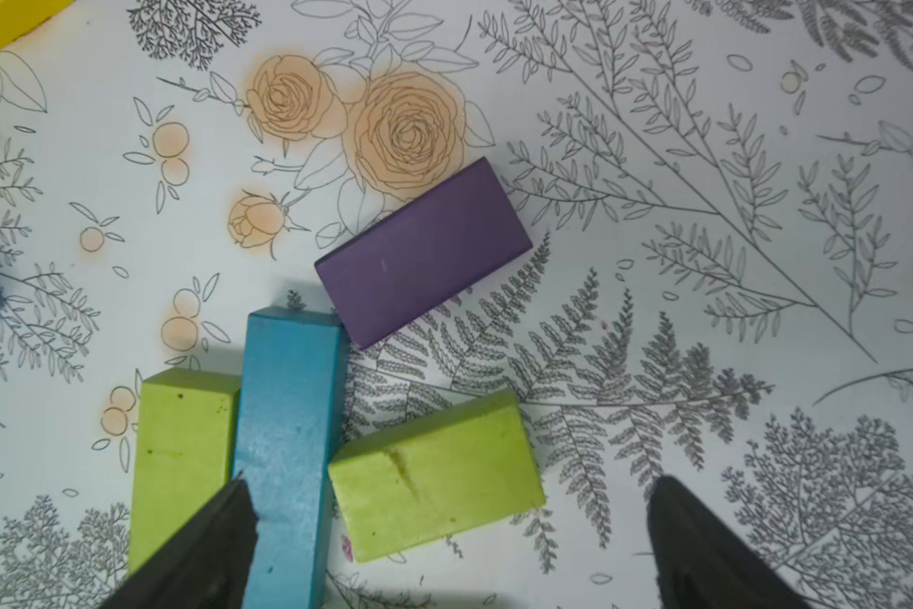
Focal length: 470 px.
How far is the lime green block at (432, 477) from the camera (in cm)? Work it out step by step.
True span ~ 6.1 cm
Opposite edges: (339, 507), (530, 446)
Span in pixels = sqrt((530 - 339)**2 + (507 - 446)**2) = 201 px
Depth = focal length * true span / span in pixels = 470 * 6.1 / 201 = 14.3 cm
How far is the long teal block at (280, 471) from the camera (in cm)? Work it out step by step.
True span ~ 3.0 cm
Opposite edges: (233, 467), (328, 476)
Span in pixels = sqrt((328 - 233)**2 + (476 - 467)**2) = 95 px
Depth = focal length * true span / span in pixels = 470 * 3.0 / 95 = 14.8 cm
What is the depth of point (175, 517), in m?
0.147
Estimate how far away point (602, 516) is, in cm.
15.1
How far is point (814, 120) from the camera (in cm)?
14.5
